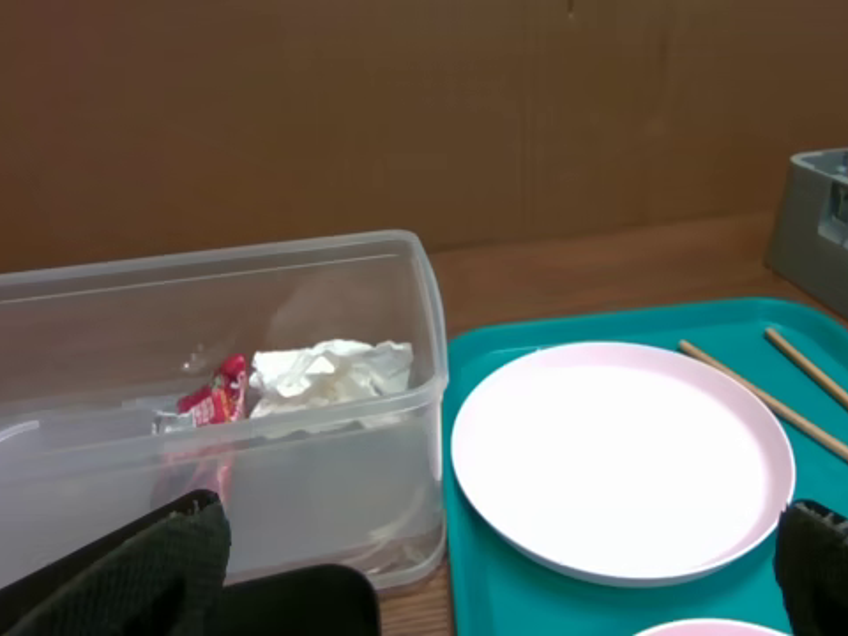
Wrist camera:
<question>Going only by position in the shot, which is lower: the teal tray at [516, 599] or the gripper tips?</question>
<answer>The teal tray at [516, 599].</answer>
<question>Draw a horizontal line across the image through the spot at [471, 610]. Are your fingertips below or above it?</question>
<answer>Above.</answer>
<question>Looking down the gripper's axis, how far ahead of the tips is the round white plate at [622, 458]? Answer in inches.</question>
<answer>Approx. 7.7 in.</answer>
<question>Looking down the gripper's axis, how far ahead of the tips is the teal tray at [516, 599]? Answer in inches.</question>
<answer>Approx. 4.3 in.</answer>
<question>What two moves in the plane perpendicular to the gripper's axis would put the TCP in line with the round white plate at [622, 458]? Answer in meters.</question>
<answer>0.068 m right; 0.148 m down.</answer>
